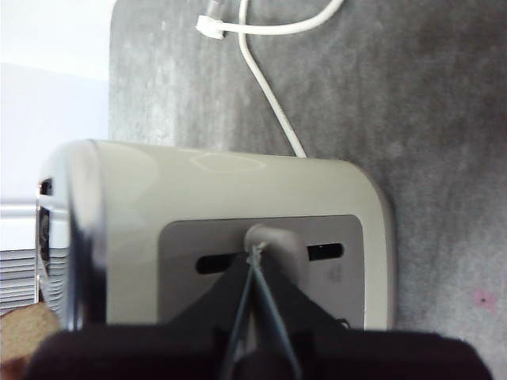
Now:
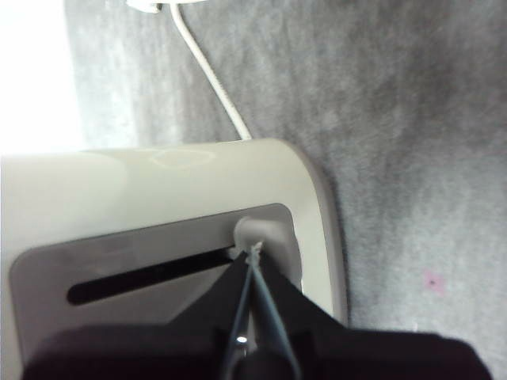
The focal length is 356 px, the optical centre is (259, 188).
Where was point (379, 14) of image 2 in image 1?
[454, 65]
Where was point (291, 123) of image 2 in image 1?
[352, 149]
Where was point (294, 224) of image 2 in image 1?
[363, 234]
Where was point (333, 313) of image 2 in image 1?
[385, 322]
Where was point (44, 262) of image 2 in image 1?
[185, 230]
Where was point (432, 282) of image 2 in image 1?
[483, 300]
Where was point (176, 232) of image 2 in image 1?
[277, 223]
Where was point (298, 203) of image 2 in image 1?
[367, 216]
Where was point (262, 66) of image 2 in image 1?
[329, 96]
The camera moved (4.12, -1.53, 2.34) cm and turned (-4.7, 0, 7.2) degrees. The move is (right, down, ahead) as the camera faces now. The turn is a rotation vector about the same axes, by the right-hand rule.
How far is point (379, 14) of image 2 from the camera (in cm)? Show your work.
Same point in image 1: (454, 65)
Lens distortion: small
Corrected for the turn = (454, 65) rotated by (4.7, 0, -7.2) degrees = (442, 7)
Parallax in x = 442 - 379 = 63 px
Pixels from centre = 442 - 259 = 183 px
Depth = (focal length * move right - pixels from centre * move ahead) / parallax = (356 * 4.12 - 183 * 2.34) / 63 = (1466.72 - 428.22) / 63 = 1038.5 / 63 = 16.5 cm
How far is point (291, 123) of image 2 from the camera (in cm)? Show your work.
Same point in image 1: (352, 149)
Lens distortion: small
Corrected for the turn = (352, 149) rotated by (4.7, 0, -7.2) degrees = (346, 108)
Parallax in x = 346 - 291 = 55 px
Pixels from centre = 346 - 259 = 87 px
Depth = (focal length * move right - pixels from centre * move ahead) / parallax = (356 * 4.12 - 87 * 2.34) / 55 = (1466.72 - 203.58) / 55 = 1263.14 / 55 = 23.0 cm
